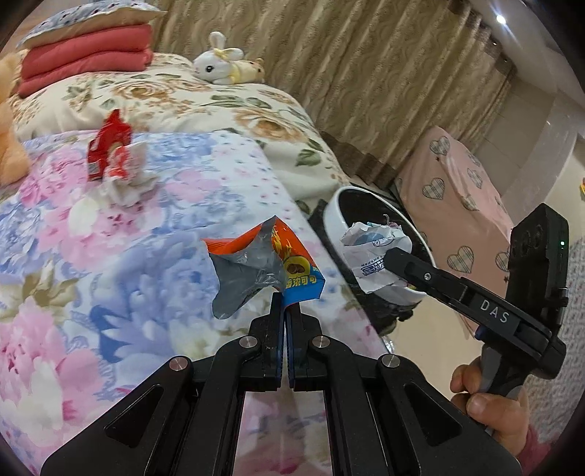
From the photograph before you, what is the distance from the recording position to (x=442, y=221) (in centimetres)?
133.0

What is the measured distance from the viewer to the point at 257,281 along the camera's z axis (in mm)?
113

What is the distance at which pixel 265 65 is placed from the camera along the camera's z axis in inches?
44.82

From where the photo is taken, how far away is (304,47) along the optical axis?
1.032 metres

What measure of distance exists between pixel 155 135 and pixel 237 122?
186mm

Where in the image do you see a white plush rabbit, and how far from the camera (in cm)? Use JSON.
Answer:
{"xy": [219, 68], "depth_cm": 57.4}

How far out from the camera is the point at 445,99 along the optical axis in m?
1.236

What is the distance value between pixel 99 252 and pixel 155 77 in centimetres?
60.4

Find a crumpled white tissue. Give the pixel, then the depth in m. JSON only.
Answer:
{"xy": [124, 179], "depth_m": 0.175}

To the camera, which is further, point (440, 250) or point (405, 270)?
point (440, 250)

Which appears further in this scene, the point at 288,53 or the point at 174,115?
the point at 288,53

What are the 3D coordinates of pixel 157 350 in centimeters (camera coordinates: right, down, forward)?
(-8.8, 7.8, 12.8)

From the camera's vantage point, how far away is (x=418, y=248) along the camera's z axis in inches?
13.37

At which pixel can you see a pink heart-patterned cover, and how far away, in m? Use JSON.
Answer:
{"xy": [461, 205], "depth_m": 1.185}

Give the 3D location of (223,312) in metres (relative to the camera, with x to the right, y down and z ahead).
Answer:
(-0.033, 0.040, 0.119)

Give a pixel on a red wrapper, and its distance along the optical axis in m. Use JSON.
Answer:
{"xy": [108, 143], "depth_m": 0.192}

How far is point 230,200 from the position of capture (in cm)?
26.6

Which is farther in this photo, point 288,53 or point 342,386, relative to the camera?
point 288,53

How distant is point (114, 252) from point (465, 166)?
2.056m

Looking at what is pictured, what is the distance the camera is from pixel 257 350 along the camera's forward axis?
0.075 metres

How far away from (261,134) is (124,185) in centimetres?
33.3
